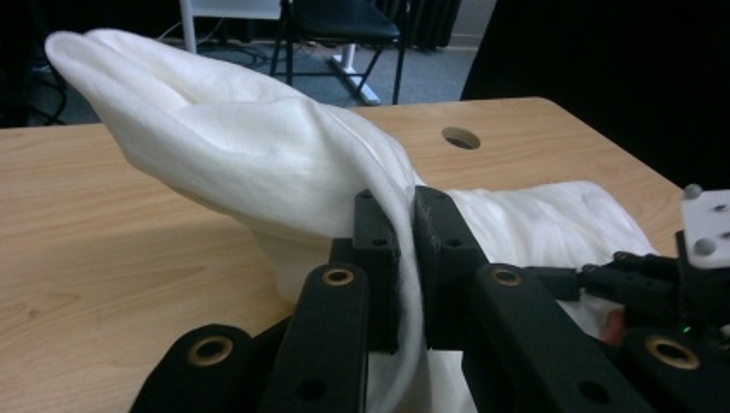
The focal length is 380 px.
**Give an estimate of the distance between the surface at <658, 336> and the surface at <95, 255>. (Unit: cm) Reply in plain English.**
They're about 29.8 cm apart.

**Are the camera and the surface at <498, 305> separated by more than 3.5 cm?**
Yep.

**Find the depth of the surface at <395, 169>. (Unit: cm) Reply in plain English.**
I'd estimate 12.1 cm.

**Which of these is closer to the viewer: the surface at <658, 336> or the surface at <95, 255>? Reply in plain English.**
the surface at <658, 336>

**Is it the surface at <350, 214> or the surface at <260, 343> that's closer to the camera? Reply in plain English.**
Pretty sure it's the surface at <260, 343>.

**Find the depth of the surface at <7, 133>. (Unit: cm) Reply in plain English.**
32.5 cm, roughly.

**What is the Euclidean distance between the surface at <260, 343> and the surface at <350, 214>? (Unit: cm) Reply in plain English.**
~6.9 cm

